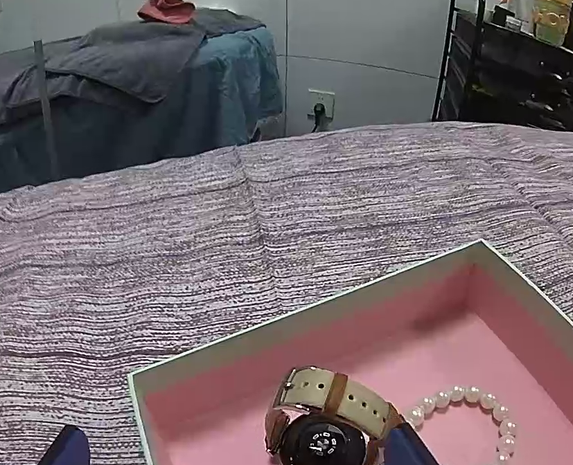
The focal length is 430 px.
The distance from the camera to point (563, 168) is 38.4 centimetres.
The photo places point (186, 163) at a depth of 41.4 centimetres.
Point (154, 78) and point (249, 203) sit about 51.0 centimetres from each other.
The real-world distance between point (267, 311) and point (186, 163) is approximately 21.8 centimetres.
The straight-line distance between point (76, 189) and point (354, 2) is 110.7 centimetres.
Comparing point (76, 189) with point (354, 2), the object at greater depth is point (354, 2).
